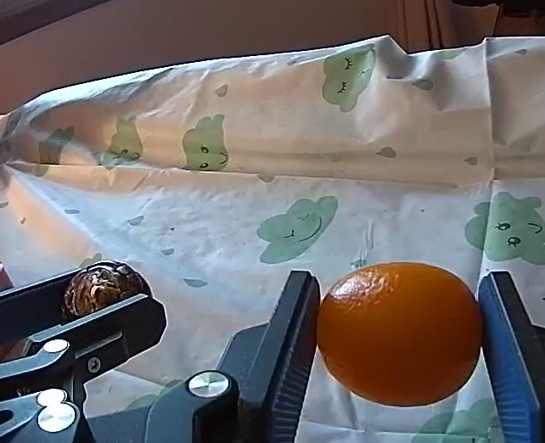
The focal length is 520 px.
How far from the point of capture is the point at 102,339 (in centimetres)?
15.8

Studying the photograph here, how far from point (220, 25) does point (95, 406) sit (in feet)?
5.067

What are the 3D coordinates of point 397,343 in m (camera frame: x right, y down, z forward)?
(0.026, 0.026, 0.107)

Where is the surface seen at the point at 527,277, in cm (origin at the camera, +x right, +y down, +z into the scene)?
(11.6, 2.9, 21.9)

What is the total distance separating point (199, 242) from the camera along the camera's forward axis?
1.072ft

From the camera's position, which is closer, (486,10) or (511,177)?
(511,177)

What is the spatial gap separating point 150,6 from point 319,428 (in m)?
1.454

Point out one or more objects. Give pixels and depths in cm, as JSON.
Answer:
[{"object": "orange", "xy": [398, 332], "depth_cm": 10.7}]

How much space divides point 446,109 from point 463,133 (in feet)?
0.069

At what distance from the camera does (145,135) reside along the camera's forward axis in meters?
0.441

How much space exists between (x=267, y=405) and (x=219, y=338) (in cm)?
17.0

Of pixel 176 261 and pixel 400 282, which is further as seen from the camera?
pixel 176 261

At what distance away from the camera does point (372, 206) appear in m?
0.312

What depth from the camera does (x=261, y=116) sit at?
1.282ft

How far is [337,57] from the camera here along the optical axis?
383 millimetres

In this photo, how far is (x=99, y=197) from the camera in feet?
1.343

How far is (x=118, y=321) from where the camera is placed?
0.165m
